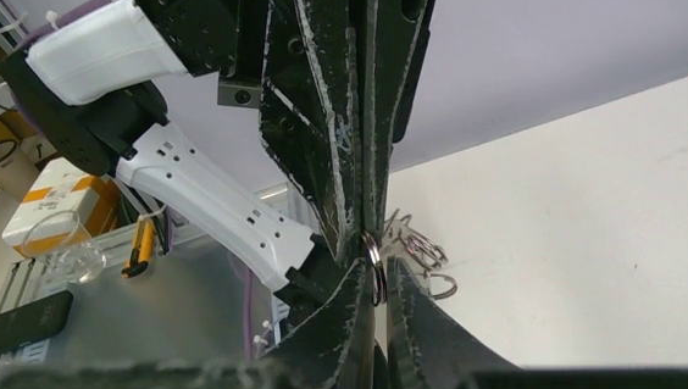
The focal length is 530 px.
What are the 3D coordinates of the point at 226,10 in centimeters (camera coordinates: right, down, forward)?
(-6.2, -9.7, 28.6)

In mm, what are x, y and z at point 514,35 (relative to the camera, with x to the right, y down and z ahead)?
(248, -230, 748)

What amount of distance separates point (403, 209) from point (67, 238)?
859 mm

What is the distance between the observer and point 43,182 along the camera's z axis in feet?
4.538

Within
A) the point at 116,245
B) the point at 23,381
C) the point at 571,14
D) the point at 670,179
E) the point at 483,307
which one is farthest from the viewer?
the point at 116,245

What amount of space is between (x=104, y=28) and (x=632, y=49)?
75.6 centimetres

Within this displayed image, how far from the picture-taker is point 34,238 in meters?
1.244

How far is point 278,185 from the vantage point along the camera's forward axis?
86.8cm

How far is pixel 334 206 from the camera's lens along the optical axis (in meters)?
0.159

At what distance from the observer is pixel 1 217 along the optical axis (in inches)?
101.03

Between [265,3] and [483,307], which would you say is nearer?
[265,3]

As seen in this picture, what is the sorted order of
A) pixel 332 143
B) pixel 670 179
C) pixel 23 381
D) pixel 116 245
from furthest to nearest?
1. pixel 116 245
2. pixel 670 179
3. pixel 332 143
4. pixel 23 381

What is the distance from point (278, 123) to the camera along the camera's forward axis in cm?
20.2

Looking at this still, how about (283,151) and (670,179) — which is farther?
(670,179)

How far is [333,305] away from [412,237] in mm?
607

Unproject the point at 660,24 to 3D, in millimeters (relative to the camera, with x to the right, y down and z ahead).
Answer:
(484, -260, 768)

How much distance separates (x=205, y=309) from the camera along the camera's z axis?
72.9 centimetres

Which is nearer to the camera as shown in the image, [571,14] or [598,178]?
[598,178]

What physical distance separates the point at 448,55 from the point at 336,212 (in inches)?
25.51

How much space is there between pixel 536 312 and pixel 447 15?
41.1 cm

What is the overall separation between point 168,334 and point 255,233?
26.8cm

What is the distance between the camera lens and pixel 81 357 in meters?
0.735

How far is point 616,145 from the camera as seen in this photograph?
71.5cm
